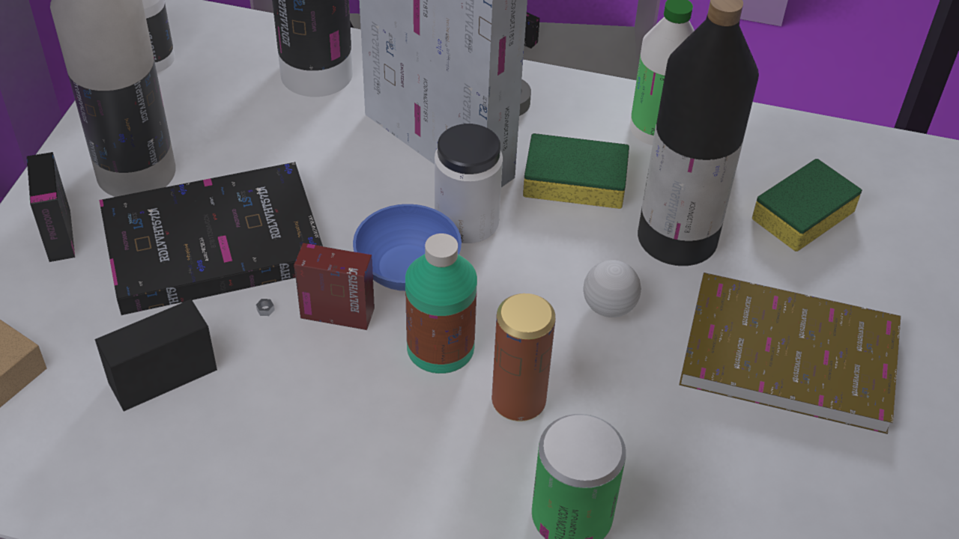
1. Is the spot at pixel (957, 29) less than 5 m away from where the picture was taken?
yes
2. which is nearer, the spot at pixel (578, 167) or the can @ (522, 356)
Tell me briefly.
The closer one is the can @ (522, 356).
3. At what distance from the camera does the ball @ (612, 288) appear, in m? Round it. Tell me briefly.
Close to 1.3 m.
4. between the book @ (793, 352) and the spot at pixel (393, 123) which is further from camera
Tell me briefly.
The spot at pixel (393, 123).
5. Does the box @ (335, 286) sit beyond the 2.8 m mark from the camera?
no
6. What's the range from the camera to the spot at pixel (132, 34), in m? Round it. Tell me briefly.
Approximately 1.3 m.
